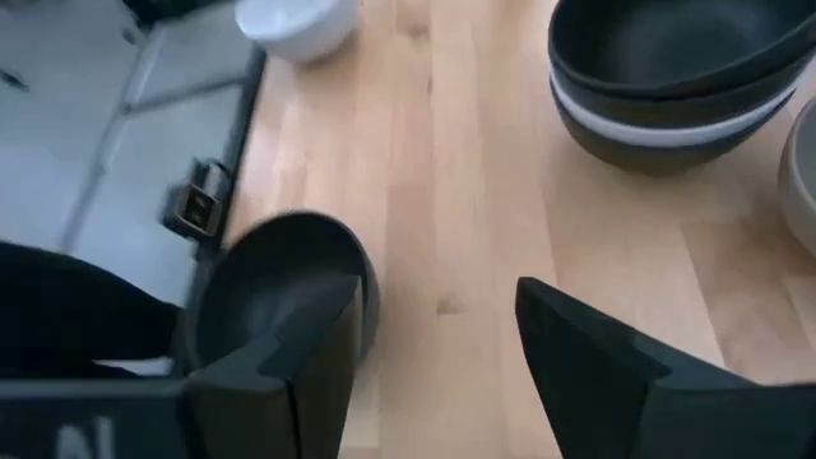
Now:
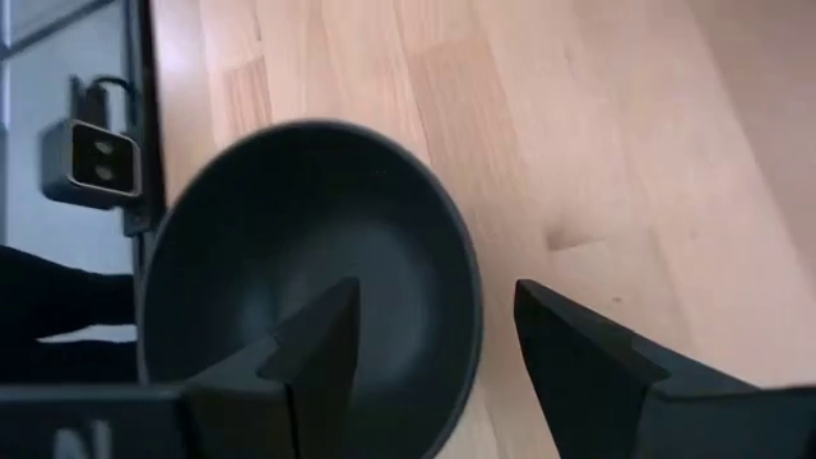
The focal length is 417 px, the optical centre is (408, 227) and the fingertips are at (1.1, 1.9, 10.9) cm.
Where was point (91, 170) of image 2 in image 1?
[191, 214]
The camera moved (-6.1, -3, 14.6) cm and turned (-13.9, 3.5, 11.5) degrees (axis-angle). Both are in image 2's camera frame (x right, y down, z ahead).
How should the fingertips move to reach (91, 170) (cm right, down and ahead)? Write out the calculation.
Same point in image 1: (191, 214)
Lens distortion: small
Without the rotation = (191, 214) rotated by (13.9, -3.5, -11.5) degrees = (143, 158)
Disparity in x = 143 - 91 = 52 px
Pixels from centre = 143 - 408 = -265 px
Depth = (focal length * move right - pixels from centre * move ahead) / disparity = (417 * (-6.1) - (-265) * 14.6) / 52 = (-2543.7 - (-3869)) / 52 = 1325.3 / 52 = 25.5 cm
Right of the camera ~ -19.7 cm
Down from the camera ~ -3.6 cm
Offset = (right, down, depth) - fingertips = (-19.7, -3.6, 25.5) - (1.1, 1.9, 10.9) = (-20.8, -5.5, 14.6) cm
Between the fingers? no
